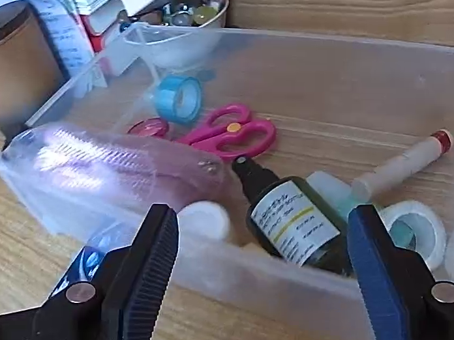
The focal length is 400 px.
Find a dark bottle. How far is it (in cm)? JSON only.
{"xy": [287, 220], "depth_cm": 18.5}
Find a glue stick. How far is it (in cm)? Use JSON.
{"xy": [370, 185], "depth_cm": 21.3}
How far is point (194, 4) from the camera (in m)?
0.360
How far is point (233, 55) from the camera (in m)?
0.291
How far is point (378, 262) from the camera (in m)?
0.088
